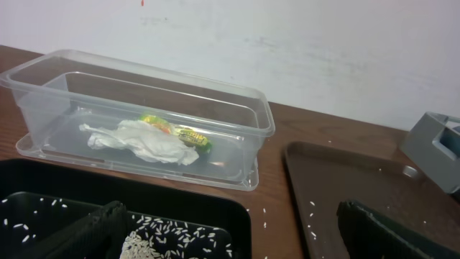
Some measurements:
Q1. left/right distance from the fingertips to the brown tray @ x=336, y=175
Measure in millimeters. Roughly is fine. Digits only. Use signs: + is right.
A1. 183

Q2. How far forward, along the gripper's axis, is the brown tray from the tips of the jaws (millimeters)? Roughly is fine. Digits only.
A2. 259

